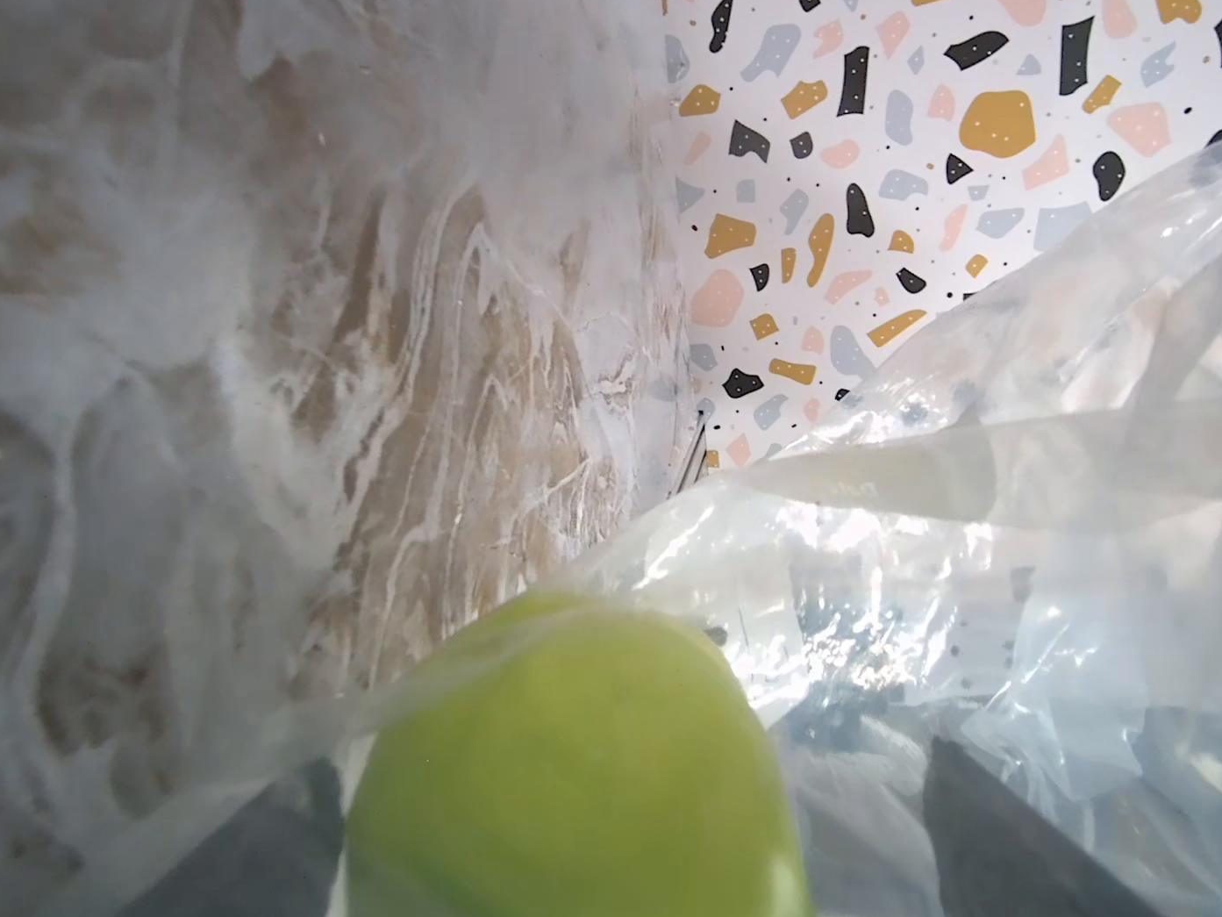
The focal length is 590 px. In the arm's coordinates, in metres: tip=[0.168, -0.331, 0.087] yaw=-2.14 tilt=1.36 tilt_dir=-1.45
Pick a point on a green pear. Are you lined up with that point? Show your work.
Green pear: pixel (573, 812)
Going straight down, the gripper lands at: (253, 743)
Offset right in the image ≈ -0.022 m (measured parallel to the ground, though from here the point appears right of the landing spot)
Offset up in the image ≈ 0.001 m
Image right, in the arm's axes = (cos(yaw), sin(yaw)) = (cos(-2.14), sin(-2.14)) = (-0.539, -0.842)
Image up, in the arm's axes = (-sin(yaw), cos(yaw)) = (0.842, -0.539)
Move = offset right · image right + offset up · image up = -0.022 · (-0.539, -0.842) + 0.001 · (0.842, -0.539) = (0.013, 0.018) m
Target = tip + move = (0.168, -0.331) + (0.013, 0.018) = (0.181, -0.313) m
Distance to move = √(0.013² + 0.018²) = 0.022 m
Lined up (within 0.02 m)? 0.022 ≥ 0.02, so no
